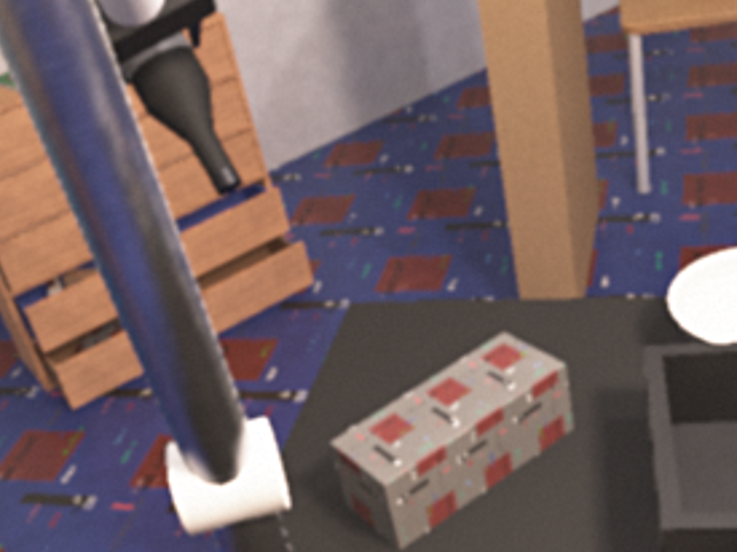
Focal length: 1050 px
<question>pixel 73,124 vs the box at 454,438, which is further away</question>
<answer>box at 454,438</answer>
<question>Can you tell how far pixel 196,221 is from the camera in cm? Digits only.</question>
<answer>278.3</answer>
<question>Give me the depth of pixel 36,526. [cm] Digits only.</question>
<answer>213.6</answer>
